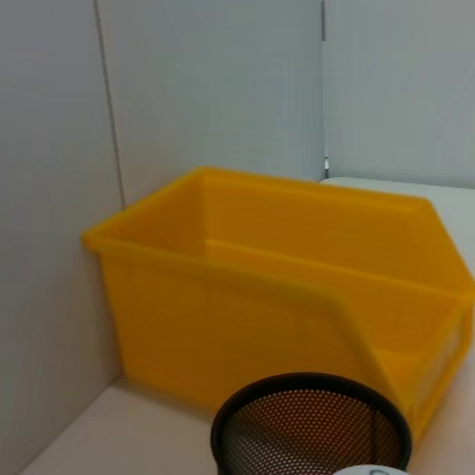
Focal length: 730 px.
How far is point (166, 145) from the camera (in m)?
0.552
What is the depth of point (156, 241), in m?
0.523
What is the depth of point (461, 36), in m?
0.751
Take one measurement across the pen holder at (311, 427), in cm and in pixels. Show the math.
Actual size ~ 8.0 cm
Edges: (212, 423), (406, 423)
Size in pixels = 406 - 212 = 194 px
